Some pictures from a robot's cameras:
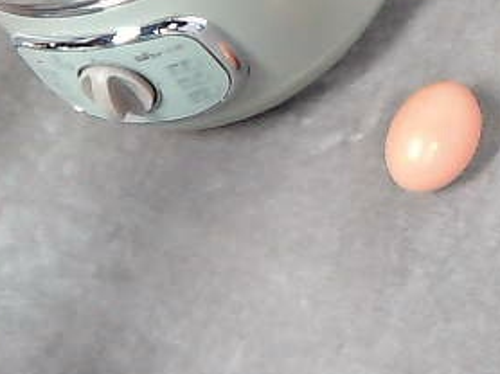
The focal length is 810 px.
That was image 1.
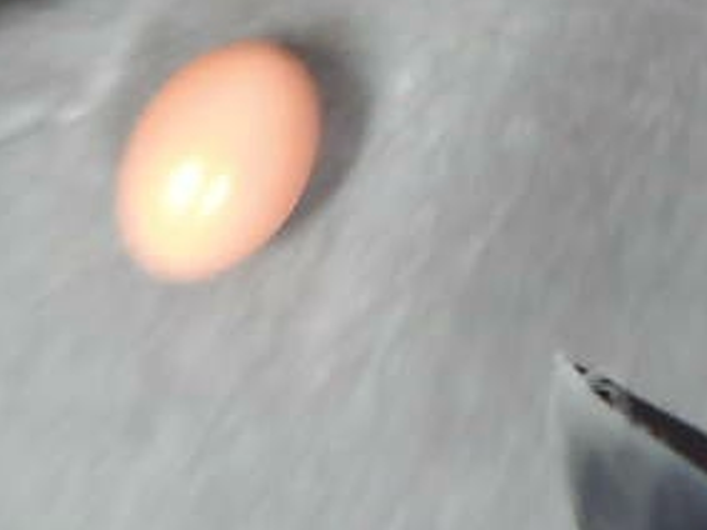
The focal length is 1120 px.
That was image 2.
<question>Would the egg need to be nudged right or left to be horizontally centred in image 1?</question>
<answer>left</answer>
